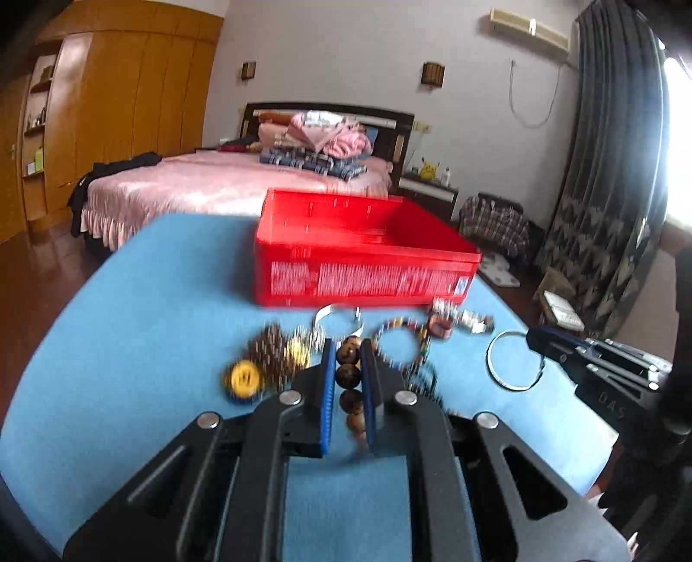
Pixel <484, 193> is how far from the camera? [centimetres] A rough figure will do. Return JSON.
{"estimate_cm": 204}
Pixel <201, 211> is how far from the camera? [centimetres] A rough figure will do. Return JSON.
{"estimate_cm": 64}
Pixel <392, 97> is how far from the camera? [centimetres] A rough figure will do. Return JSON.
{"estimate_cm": 201}
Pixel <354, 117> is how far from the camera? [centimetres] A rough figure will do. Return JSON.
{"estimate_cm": 219}
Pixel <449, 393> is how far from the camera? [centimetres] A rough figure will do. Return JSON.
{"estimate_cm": 19}
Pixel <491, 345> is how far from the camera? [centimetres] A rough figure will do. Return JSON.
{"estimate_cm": 25}
